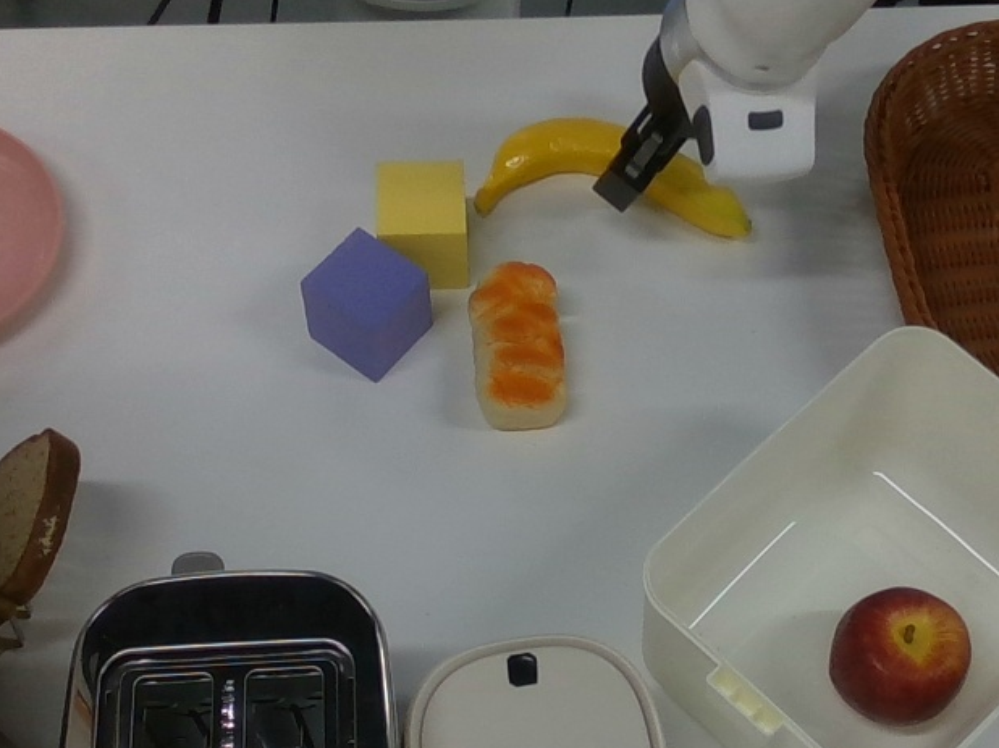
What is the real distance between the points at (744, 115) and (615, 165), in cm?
11.9
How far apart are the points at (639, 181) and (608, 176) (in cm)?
2.7
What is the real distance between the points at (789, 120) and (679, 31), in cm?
8.1
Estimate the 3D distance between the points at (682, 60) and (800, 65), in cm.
6.9
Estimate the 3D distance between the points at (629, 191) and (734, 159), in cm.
12.5
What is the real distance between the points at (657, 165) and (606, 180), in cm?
3.9
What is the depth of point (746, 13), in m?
0.759
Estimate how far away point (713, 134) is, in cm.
82.8
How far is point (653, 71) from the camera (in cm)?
88.3
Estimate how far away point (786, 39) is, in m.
0.763
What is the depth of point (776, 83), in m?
0.818
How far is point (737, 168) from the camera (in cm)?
83.3
